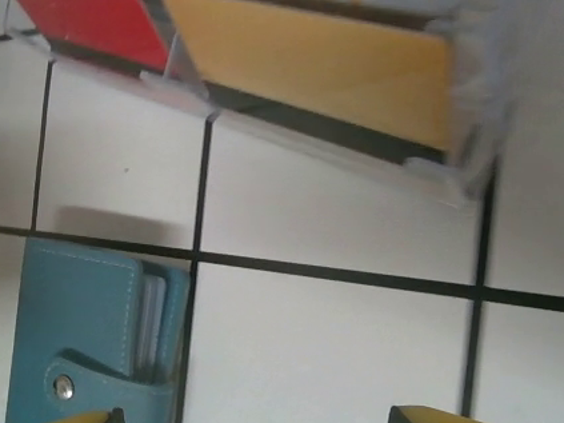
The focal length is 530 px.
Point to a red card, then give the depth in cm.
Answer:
[76, 11], 18.7 cm

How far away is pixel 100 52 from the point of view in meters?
0.203

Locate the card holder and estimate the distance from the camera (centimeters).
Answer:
(76, 318), 19.4 centimeters

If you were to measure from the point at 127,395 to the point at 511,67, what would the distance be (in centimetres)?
16.1

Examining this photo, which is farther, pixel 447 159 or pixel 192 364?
pixel 192 364

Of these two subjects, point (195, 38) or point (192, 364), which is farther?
point (192, 364)

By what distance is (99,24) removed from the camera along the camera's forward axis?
18.6 centimetres

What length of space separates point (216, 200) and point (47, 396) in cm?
10.2

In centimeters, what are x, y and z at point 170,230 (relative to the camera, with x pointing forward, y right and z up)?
(20.3, -4.4, -0.7)

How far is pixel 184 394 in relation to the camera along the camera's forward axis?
192 millimetres

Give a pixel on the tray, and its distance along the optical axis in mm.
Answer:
(484,91), 122 mm

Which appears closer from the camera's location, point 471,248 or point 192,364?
point 471,248

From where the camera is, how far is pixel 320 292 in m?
0.171

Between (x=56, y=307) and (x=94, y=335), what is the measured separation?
0.077 feet

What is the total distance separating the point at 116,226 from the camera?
218mm

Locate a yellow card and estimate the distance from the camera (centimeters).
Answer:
[311, 64], 14.0 centimeters

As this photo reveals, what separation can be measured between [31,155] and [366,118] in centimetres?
17.8

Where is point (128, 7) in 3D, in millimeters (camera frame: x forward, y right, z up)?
(166, -49, 64)

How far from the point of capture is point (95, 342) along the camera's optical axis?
18.9 centimetres

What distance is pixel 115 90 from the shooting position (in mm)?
225

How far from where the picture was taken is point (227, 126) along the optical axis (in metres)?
0.195
